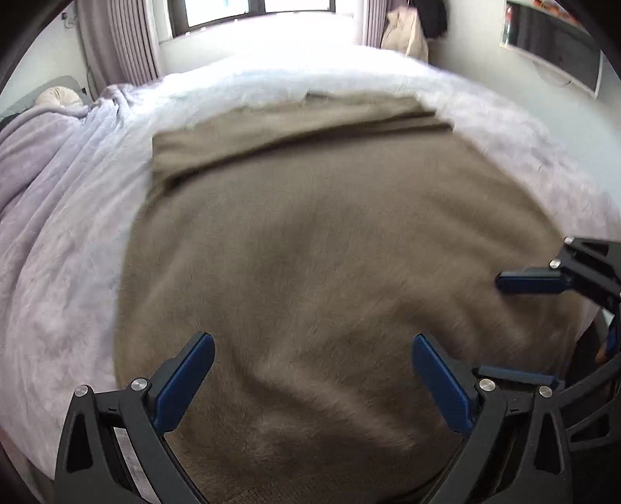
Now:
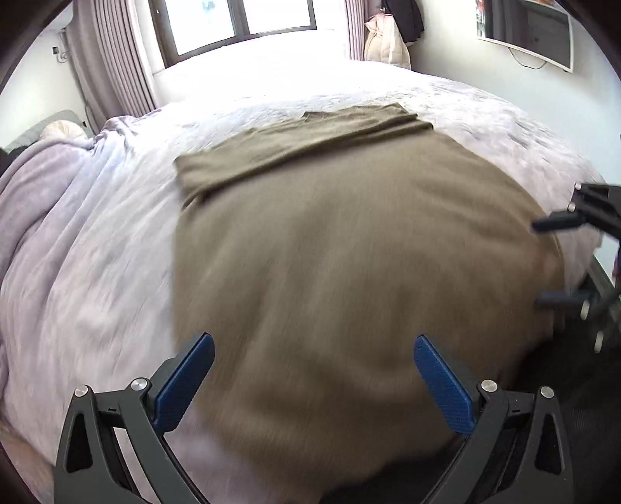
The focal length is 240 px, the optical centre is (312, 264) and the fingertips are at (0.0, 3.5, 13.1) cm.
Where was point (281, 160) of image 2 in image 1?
[270, 146]
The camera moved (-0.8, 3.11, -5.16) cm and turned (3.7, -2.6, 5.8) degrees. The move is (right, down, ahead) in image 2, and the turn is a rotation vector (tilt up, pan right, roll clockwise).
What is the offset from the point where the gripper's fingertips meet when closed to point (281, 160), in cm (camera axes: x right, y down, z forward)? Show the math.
Same point in image 1: (270, 146)
Lens distortion: too large to triangulate
Depth ≈ 31.1 cm
Right of the camera ≈ -4.2 cm
Down from the camera ≈ -14.5 cm
Offset = (right, down, depth) - fingertips = (-4.2, -14.5, 31.1) - (0.0, 3.5, 13.1) = (-4.2, -18.0, 18.0) cm
Would the fingertips close on that exact spot? no
